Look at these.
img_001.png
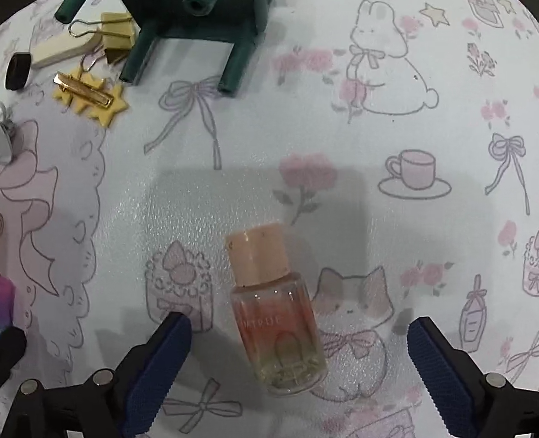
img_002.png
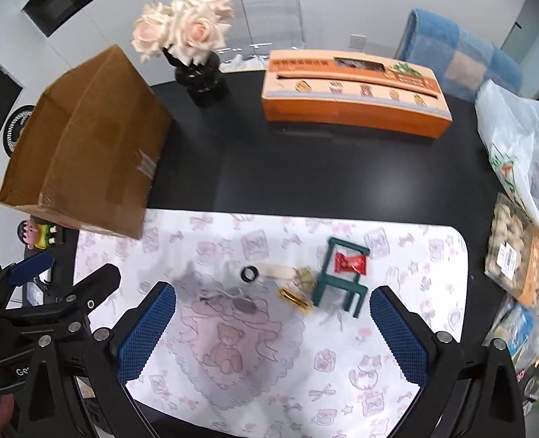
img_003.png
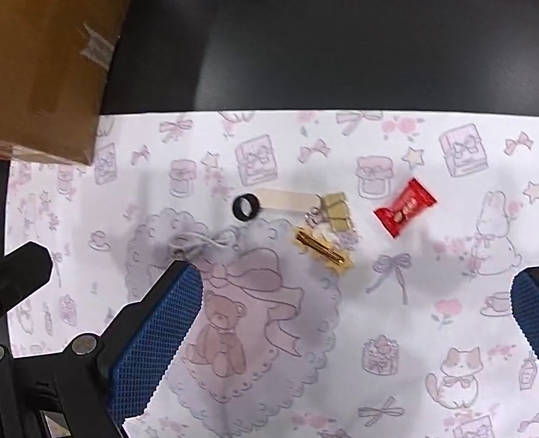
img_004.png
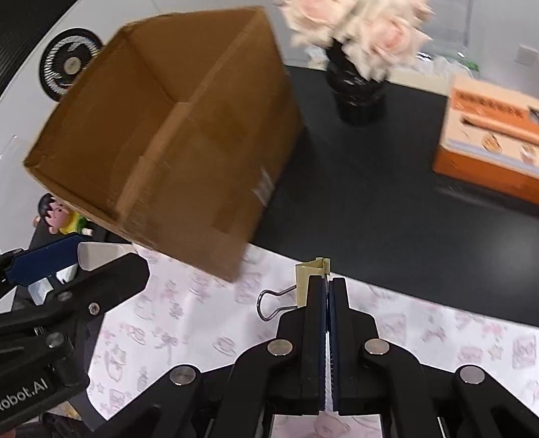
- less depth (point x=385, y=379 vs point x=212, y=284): point x=385, y=379
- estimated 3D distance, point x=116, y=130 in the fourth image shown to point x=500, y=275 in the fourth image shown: 61.8 centimeters
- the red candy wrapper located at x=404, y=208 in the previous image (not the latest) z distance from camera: 30.0 centimeters
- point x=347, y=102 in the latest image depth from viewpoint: 40.5 centimeters
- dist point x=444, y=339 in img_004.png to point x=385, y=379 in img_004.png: 30.8 centimeters
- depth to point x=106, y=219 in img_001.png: 11.7 centimeters
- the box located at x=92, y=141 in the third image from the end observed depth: 24.9 centimeters
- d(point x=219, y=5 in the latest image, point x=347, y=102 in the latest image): 101.7 centimeters
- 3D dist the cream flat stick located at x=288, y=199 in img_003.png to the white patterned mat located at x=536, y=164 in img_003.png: 22.7 centimeters
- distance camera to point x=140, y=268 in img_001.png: 11.5 centimeters
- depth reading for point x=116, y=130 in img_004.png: 47.7 centimeters
